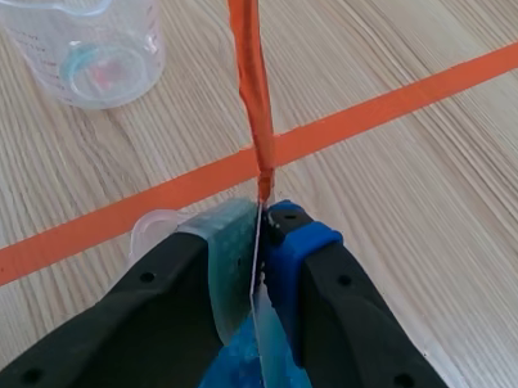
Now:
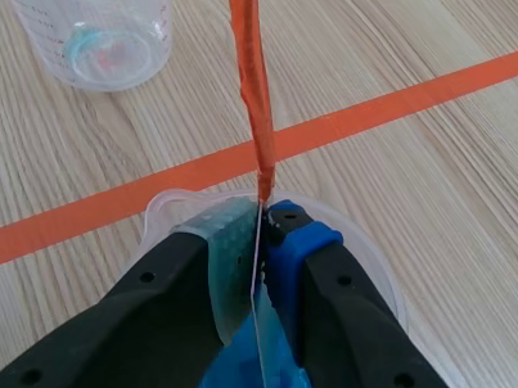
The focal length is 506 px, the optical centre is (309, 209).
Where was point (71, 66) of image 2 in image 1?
[68, 85]
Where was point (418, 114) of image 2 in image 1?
[414, 114]
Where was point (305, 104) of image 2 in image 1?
[299, 110]
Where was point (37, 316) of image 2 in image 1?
[43, 332]
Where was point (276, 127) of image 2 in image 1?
[275, 130]
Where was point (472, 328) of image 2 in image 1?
[472, 328]
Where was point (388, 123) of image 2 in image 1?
[384, 125]
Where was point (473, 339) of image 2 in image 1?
[473, 340]
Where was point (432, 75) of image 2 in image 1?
[428, 72]
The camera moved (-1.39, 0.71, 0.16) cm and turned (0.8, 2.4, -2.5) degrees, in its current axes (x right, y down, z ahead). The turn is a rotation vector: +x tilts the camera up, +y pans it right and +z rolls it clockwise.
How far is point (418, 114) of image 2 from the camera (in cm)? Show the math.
Match in image 1: (414, 114)
Lens distortion: small
Without the rotation = (414, 114) rotated by (-0.8, -2.4, 2.5) degrees = (396, 126)
Disparity in x = 396 - 418 = -22 px
Pixels from centre = 396 - 309 = 87 px
Depth = (focal length * move right - pixels from centre * move ahead) / disparity = (506 * (-1.39) - 87 * 0.16) / (-22) = (-703.34 - 13.92) / (-22) = -717.26 / (-22) = 32.6 cm
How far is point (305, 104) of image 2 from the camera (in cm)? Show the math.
Match in image 1: (299, 110)
Lens distortion: small
Without the rotation = (299, 110) rotated by (-0.8, -2.4, 2.5) degrees = (282, 116)
Disparity in x = 282 - 305 = -23 px
Pixels from centre = 282 - 309 = -27 px
Depth = (focal length * move right - pixels from centre * move ahead) / disparity = (506 * (-1.39) - (-27) * 0.16) / (-23) = (-703.34 - (-4.32)) / (-23) = -699.02 / (-23) = 30.4 cm
